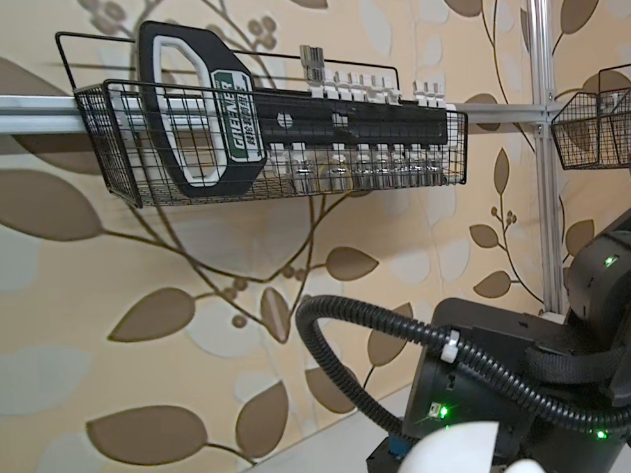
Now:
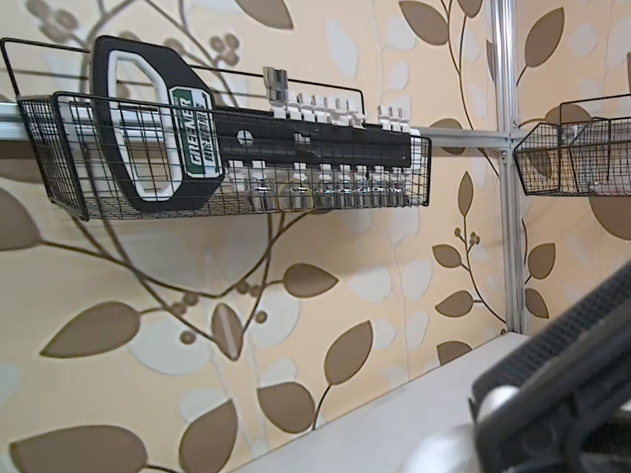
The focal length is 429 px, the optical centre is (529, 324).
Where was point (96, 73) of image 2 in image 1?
[143, 61]
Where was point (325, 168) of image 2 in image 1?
[363, 147]
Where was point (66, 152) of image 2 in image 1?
[120, 142]
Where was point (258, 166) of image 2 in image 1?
[298, 148]
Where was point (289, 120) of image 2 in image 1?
[327, 99]
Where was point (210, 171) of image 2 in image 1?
[252, 155]
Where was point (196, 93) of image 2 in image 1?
[236, 75]
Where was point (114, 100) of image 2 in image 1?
[159, 86]
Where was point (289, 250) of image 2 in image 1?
[331, 233]
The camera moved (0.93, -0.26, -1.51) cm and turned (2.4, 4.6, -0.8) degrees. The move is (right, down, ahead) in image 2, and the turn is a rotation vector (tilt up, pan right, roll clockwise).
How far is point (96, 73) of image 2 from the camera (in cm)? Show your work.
Same point in image 1: (143, 61)
Lens distortion: small, but non-square pixels can throw off triangulation
Depth by eye: about 34.2 cm
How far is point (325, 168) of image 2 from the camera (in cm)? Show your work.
Same point in image 1: (363, 147)
Lens distortion: small, but non-square pixels can throw off triangulation
Depth by eye: about 49.8 cm
